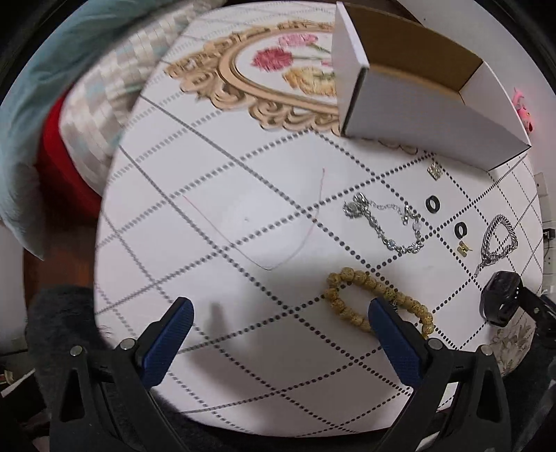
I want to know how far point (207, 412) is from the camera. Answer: 12.8 cm.
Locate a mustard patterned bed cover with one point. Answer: Can't see any mustard patterned bed cover.
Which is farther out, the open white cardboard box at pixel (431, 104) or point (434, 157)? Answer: Point (434, 157).
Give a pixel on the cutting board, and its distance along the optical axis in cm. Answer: Not visible.
